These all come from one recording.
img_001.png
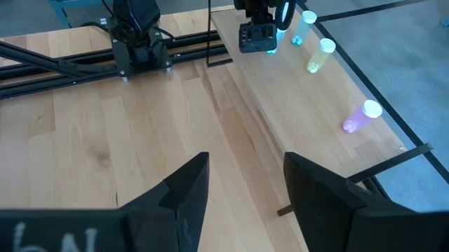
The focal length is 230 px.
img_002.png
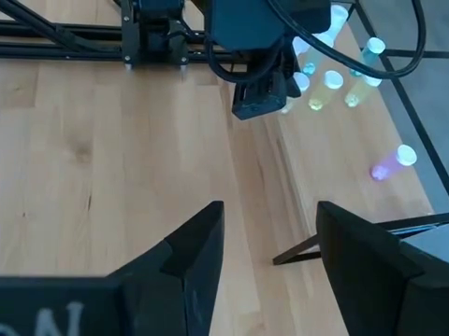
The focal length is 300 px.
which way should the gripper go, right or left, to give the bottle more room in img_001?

left

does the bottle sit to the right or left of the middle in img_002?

right

